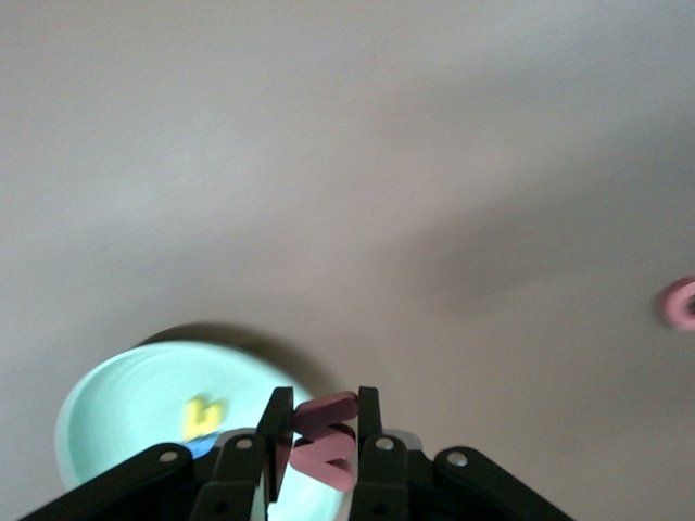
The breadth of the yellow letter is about 3.0 centimetres.
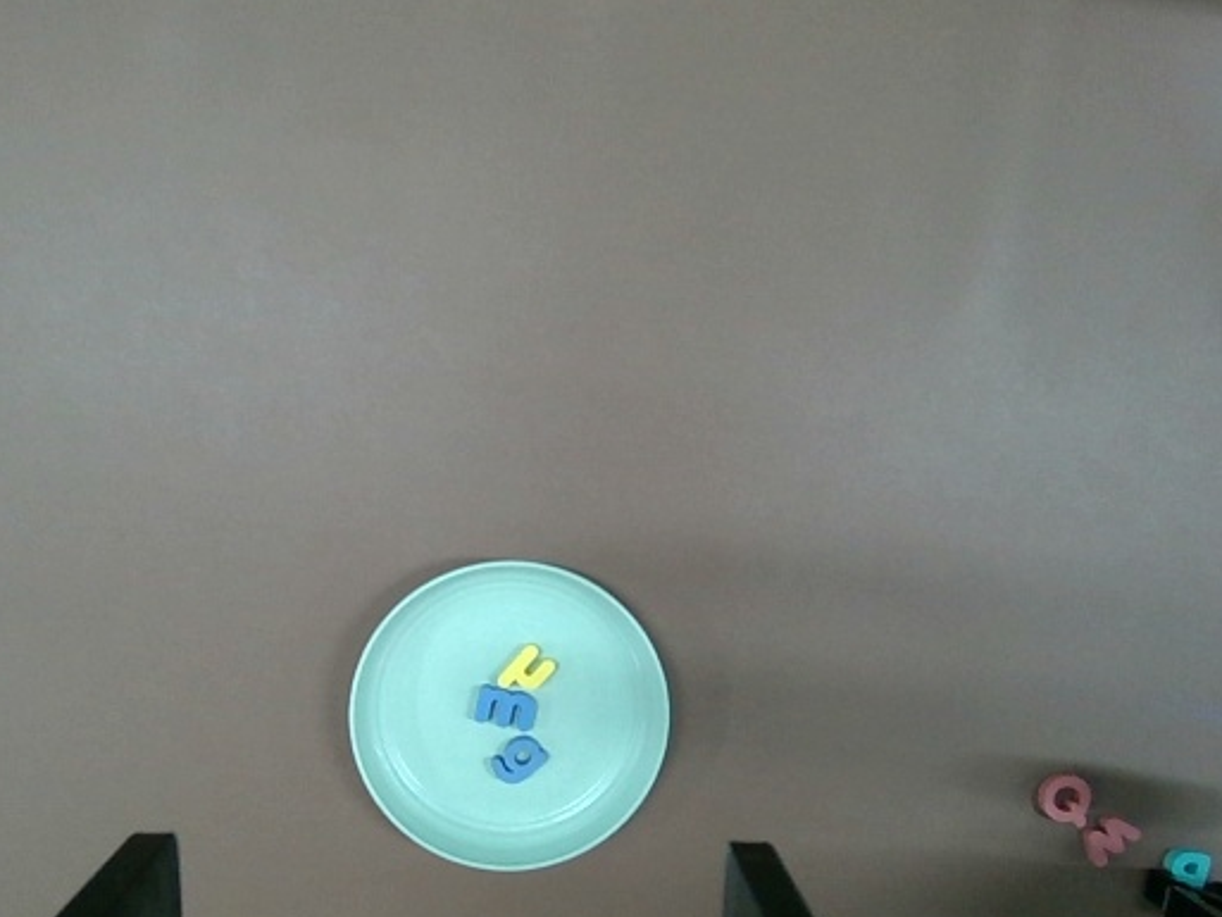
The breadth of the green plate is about 20.1 centimetres.
